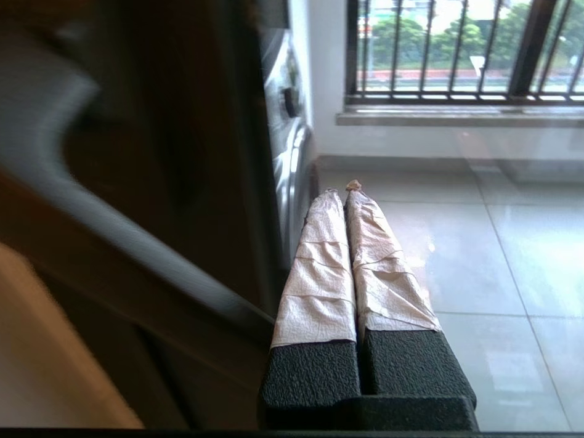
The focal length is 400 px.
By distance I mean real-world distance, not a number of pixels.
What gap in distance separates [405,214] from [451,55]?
76.7 centimetres

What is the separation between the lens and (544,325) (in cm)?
128.9

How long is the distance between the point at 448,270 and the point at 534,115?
941 mm

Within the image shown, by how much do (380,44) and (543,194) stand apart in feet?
3.45

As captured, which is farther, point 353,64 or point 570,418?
point 353,64

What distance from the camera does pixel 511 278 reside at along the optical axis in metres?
1.46

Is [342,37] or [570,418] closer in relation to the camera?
[570,418]

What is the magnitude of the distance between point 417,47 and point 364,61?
0.806 feet

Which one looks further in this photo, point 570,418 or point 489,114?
point 489,114

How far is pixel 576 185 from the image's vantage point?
6.305ft

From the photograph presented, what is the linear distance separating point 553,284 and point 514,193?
1.914 feet

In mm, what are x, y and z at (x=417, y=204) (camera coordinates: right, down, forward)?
(587, -66, 1835)

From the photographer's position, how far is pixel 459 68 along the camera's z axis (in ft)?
6.08

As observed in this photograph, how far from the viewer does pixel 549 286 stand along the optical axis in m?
1.42

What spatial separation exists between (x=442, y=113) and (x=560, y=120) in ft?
1.82

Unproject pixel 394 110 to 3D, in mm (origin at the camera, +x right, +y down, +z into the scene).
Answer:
(500, -521, 1919)

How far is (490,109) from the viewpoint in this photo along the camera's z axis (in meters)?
1.89

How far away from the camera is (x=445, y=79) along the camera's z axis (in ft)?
6.20

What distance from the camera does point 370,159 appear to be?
6.692ft

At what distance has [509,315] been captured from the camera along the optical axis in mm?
1330

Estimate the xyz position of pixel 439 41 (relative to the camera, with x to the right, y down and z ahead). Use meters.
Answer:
(0.665, -0.795, 1.772)
